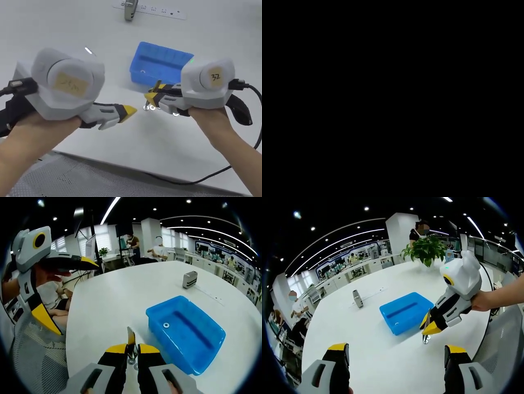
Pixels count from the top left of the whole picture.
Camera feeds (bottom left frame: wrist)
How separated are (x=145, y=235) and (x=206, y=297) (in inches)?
149.84

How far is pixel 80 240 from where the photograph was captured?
2.86 metres

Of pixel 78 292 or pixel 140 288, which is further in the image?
pixel 78 292

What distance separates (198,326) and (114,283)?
42.0 cm

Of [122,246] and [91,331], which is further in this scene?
[122,246]

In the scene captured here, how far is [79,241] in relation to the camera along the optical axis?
113.17 inches

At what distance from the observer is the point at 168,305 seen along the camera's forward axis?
0.652 feet

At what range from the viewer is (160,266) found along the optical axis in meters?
0.66

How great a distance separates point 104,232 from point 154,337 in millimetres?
4731

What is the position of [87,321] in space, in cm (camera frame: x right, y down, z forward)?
(-13.9, 6.3, 23.8)

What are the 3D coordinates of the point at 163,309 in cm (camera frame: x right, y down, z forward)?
(7.5, 1.9, 19.9)

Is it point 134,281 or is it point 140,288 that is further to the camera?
point 134,281

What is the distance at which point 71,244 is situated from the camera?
2759mm

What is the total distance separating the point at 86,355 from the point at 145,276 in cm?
46.4

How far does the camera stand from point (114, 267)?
2.63m

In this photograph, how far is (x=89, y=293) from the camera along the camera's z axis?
392mm

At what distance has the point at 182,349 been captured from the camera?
0.14m
